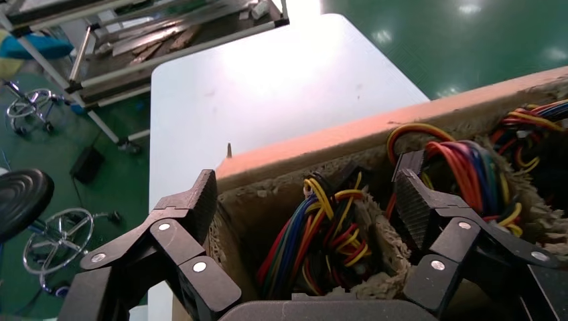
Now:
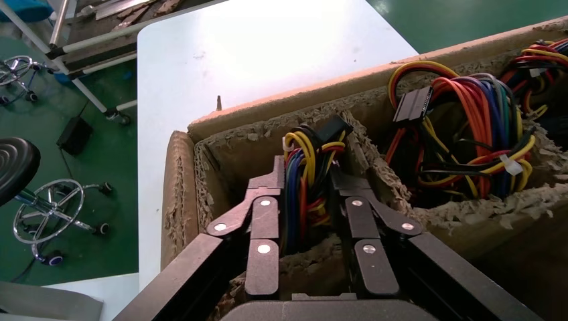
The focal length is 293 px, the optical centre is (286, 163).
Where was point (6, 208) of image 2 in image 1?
[18, 238]
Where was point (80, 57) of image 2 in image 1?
[97, 91]
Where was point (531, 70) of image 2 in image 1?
[518, 132]
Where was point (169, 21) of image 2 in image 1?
[182, 60]
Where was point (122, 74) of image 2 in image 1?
[134, 104]
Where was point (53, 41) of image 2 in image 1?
[73, 76]
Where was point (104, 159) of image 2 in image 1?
[114, 188]
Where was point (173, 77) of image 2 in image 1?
[185, 114]
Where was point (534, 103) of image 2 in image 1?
[527, 155]
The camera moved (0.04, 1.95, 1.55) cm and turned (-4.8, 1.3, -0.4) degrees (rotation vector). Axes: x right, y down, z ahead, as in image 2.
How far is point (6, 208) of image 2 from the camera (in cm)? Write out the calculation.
In image 1: (18, 238)
Lens distortion: small
Corrected for the turn = (18, 238) rotated by (4.8, -1.3, 0.4) degrees = (10, 212)
Parallax in x = 10 - 6 = 4 px, too small to triangulate
Depth by eye: about 148.8 cm
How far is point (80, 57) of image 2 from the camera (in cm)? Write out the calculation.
In image 1: (97, 91)
Lens distortion: small
Corrected for the turn = (97, 91) rotated by (4.8, -1.3, 0.4) degrees = (83, 62)
Parallax in y = 62 - 57 = 5 px, too small to triangulate
Depth by eye: about 129.7 cm
